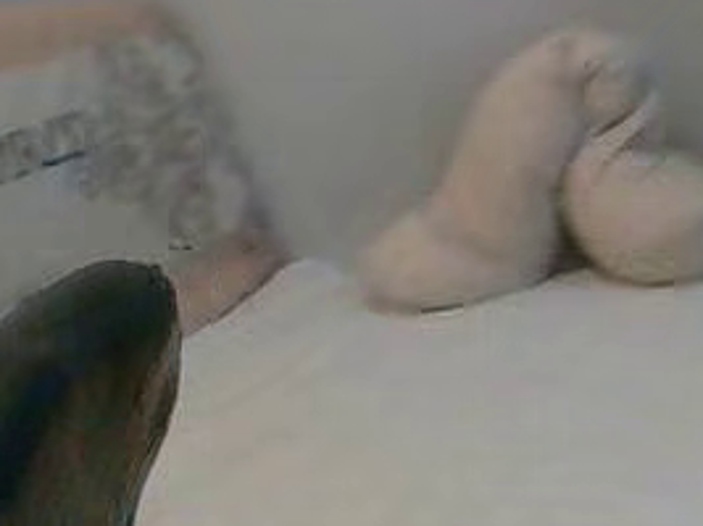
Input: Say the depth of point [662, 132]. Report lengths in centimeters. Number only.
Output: 124.7
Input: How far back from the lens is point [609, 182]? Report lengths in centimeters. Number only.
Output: 120.8
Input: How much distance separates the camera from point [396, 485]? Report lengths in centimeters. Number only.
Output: 84.9
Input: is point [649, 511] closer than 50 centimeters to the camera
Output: No.
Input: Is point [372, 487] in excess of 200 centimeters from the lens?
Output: No.
